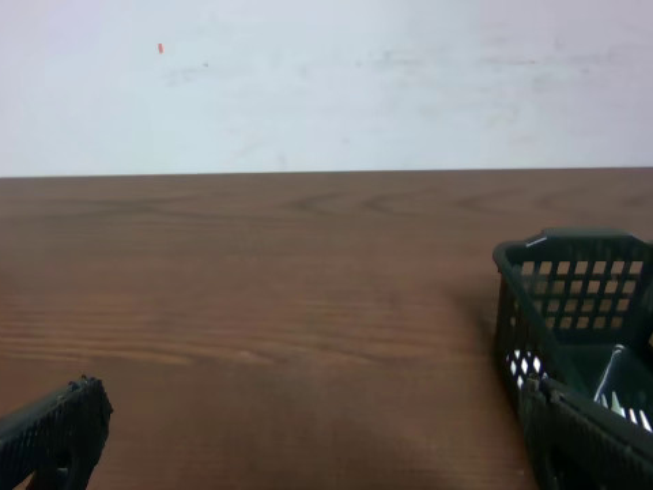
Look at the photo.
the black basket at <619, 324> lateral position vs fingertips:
Right 0.22 metres
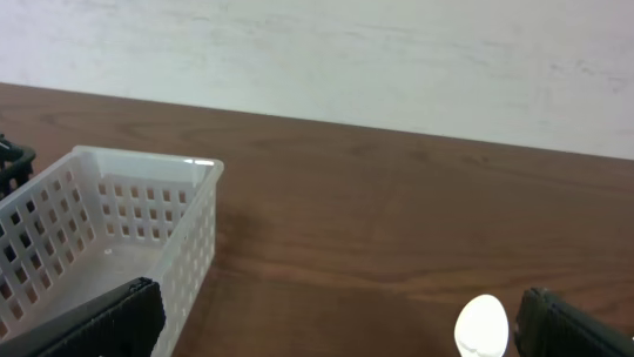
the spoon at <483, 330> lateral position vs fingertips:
Right 0.11 metres
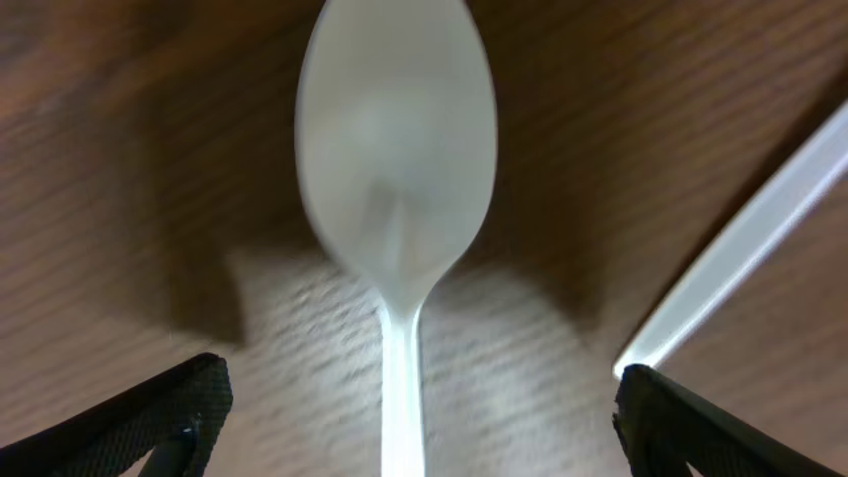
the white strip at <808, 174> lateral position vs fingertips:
Right 0.08 metres
